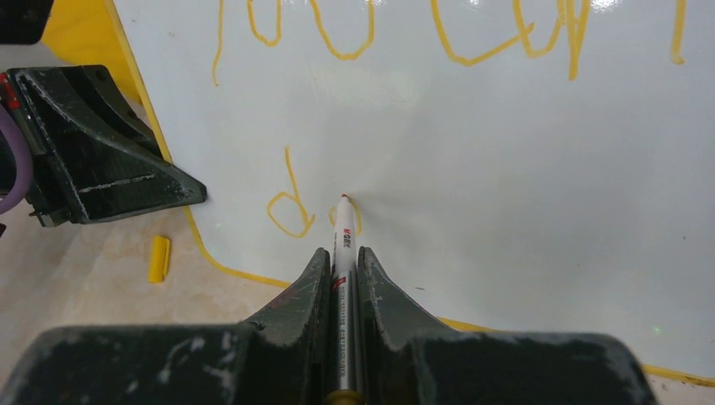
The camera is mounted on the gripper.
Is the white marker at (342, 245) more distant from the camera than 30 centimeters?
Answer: No
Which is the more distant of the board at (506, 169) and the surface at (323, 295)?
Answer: board at (506, 169)
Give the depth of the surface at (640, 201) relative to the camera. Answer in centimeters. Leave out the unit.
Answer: 15.3
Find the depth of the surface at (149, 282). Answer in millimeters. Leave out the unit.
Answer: 324
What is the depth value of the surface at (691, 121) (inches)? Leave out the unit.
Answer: 5.2
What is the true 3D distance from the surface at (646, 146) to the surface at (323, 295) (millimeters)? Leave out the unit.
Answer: 138
